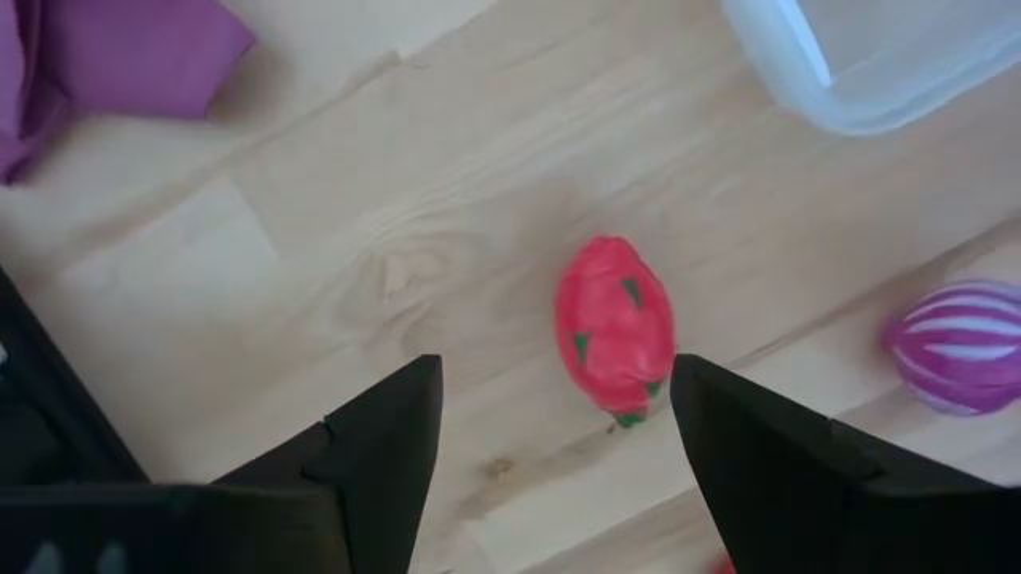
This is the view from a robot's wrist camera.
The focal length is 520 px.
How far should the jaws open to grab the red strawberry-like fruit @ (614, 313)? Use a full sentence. Side to side, the width of the red strawberry-like fruit @ (614, 313) is about 0.048 m.
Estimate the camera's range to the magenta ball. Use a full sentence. As far as I can tell, the magenta ball is 0.193 m from the camera.
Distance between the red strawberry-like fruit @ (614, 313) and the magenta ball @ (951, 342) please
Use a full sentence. The distance separating the red strawberry-like fruit @ (614, 313) and the magenta ball @ (951, 342) is roughly 0.129 m.
